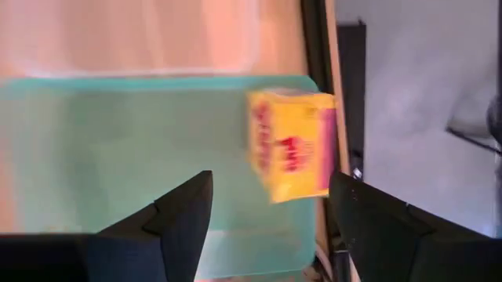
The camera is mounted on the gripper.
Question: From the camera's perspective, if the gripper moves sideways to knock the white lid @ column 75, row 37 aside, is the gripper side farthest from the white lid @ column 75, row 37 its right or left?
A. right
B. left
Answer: A

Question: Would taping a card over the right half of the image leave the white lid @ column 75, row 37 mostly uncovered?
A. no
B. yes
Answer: B

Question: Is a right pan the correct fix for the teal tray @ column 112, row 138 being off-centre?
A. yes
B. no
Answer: B

